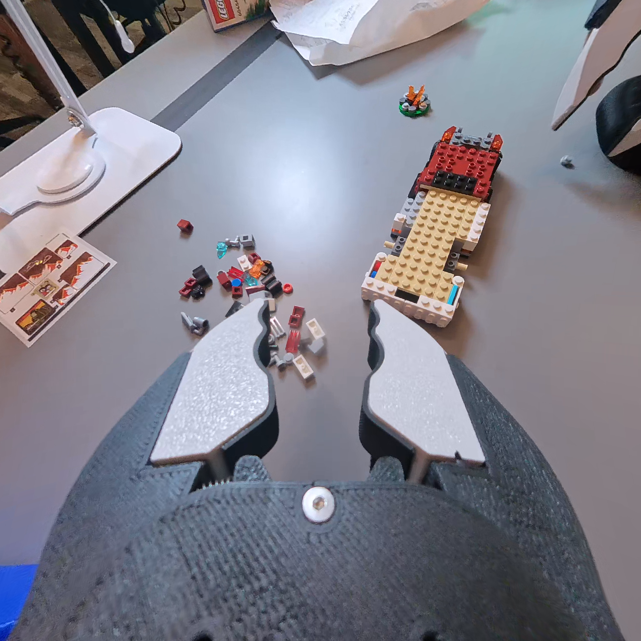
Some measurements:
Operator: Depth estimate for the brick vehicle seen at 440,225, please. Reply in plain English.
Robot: 8in, roughly.
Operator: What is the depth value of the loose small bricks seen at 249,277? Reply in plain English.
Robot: The loose small bricks seen at 249,277 sits about 9in away.
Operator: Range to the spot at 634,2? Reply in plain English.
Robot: About 7in.
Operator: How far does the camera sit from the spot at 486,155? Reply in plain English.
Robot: Depth: 9in.
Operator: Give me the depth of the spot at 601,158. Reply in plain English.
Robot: It's about 9in away.
